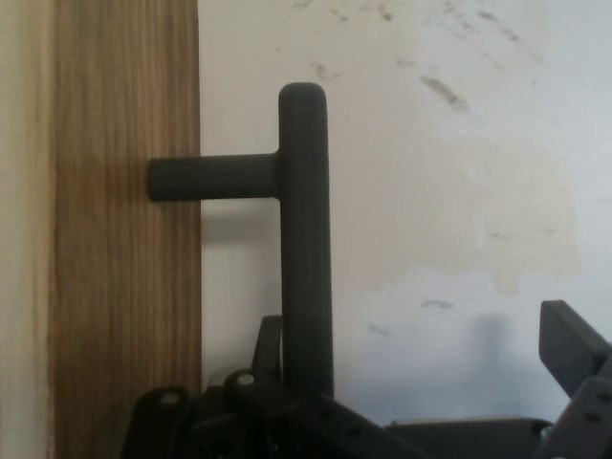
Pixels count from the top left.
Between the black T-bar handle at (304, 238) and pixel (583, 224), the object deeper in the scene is pixel (583, 224).
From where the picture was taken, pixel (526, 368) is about 225 mm away.
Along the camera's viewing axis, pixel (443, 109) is 240 mm out.
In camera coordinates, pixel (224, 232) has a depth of 246 mm.
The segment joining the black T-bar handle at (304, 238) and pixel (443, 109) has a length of 111 mm.
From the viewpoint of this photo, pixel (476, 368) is 227 mm away.
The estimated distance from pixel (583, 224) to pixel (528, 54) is 72 mm.
